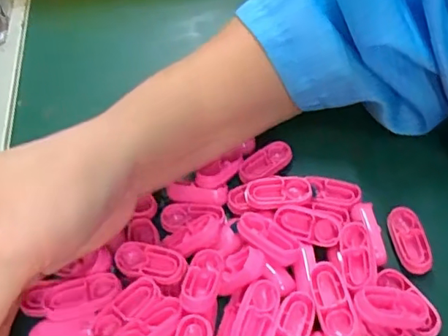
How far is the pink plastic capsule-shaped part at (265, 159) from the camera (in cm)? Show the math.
Endpoints: (239, 178), (291, 149)
True size ≈ 3.4 cm
Size in pixels = √((291 - 239)² + (178 - 149)²) = 60 px
Focal length ≈ 510 px
Distance = focal length × true size / size in pixels = 510 × 3.4 / 60 = 28.9 cm
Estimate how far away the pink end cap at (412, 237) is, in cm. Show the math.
Endpoints: (396, 207), (422, 276)
True size ≈ 3.7 cm
Size in pixels = √((422 - 396)² + (276 - 207)²) = 74 px
Distance = focal length × true size / size in pixels = 510 × 3.7 / 74 = 25.5 cm
